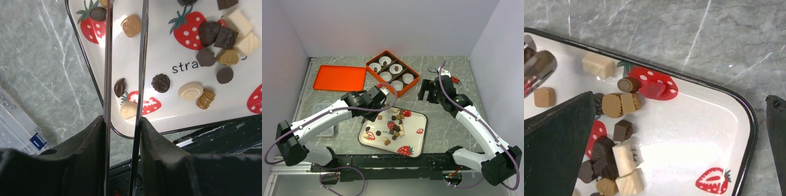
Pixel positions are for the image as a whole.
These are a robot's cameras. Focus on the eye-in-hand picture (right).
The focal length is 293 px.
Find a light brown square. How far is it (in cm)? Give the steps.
Location: (543, 97)
Edges: (533, 97), (556, 97)
Span in pixels = 556 − 533 = 23 px
Real span ≈ 2.9 cm
Distance = focal length × real span / span in pixels = 293 × 2.9 / 23 = 36.9 cm
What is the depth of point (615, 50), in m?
0.366
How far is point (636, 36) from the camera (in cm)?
35.8
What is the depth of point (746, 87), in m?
0.323
